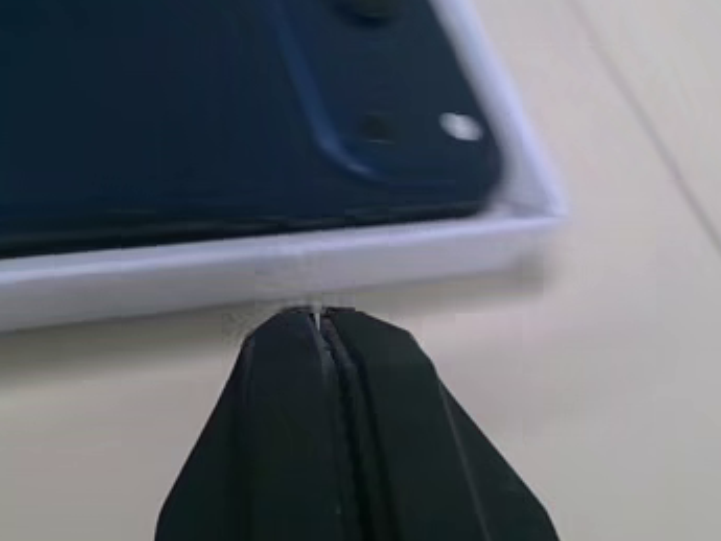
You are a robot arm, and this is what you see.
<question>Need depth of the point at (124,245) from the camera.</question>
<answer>I'd say 122 mm.</answer>
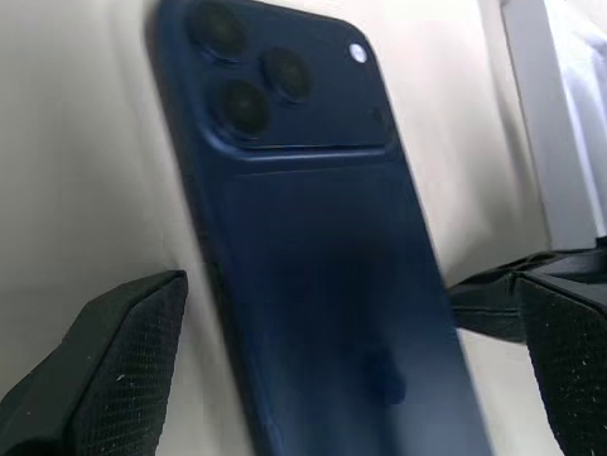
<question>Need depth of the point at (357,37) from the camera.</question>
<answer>I'd say 146 mm.</answer>
